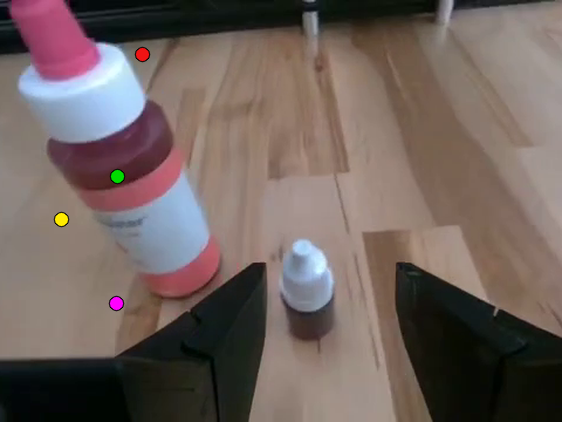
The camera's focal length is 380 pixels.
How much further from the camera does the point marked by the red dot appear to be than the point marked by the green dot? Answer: Seen from the camera, the point marked by the red dot lies further off than the point marked by the green dot by about 20.1 centimeters.
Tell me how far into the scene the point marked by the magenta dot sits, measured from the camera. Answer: The distance between the lens and the point marked by the magenta dot is 16.1 centimeters.
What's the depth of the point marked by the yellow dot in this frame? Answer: As far as I can tell, the point marked by the yellow dot is 19.7 centimeters from the camera.
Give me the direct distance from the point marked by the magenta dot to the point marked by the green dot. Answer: The actual distance between the point marked by the magenta dot and the point marked by the green dot is close to 7.7 centimeters.
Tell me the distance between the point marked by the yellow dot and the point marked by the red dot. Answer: Taking depth into account, the point marked by the yellow dot and the point marked by the red dot are 17.1 centimeters apart.
